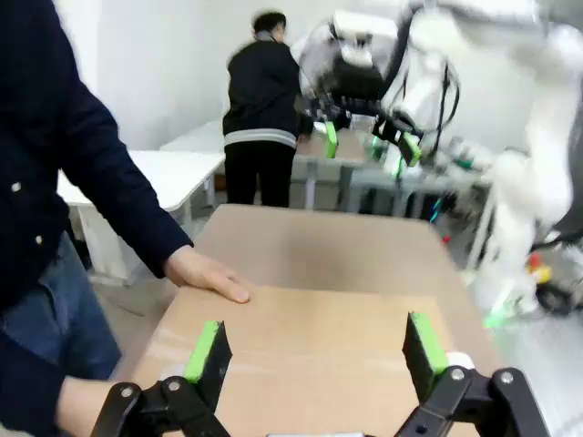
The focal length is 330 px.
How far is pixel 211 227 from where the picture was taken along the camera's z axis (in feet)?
2.581

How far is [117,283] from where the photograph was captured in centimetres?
188.3

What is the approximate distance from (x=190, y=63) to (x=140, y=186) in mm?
2321

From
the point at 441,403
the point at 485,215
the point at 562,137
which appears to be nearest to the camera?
the point at 441,403

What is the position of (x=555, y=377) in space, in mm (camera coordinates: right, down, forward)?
(569, 332, 490)

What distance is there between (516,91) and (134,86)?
11.158 feet

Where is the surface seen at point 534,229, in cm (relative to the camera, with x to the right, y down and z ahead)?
(58.9, 1.6, 65.1)

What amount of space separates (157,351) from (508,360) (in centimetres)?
67.4

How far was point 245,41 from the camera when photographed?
2707mm

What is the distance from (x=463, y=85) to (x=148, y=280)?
10.370 ft

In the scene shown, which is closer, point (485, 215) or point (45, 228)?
point (45, 228)

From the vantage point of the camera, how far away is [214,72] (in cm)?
284.3

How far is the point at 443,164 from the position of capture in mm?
1800

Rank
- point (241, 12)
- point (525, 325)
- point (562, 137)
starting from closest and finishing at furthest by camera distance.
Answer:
1. point (562, 137)
2. point (525, 325)
3. point (241, 12)

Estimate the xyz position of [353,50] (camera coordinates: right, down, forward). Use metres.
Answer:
(0.079, -0.218, 0.374)

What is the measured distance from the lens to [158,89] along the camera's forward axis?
6.346 ft

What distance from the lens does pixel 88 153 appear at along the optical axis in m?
0.422

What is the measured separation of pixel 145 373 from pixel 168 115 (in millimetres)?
2185

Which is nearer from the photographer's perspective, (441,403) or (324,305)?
(441,403)

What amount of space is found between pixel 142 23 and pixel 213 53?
1.255 m

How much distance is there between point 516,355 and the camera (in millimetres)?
567

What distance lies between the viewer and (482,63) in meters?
2.553

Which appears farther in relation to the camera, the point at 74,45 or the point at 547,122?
the point at 74,45
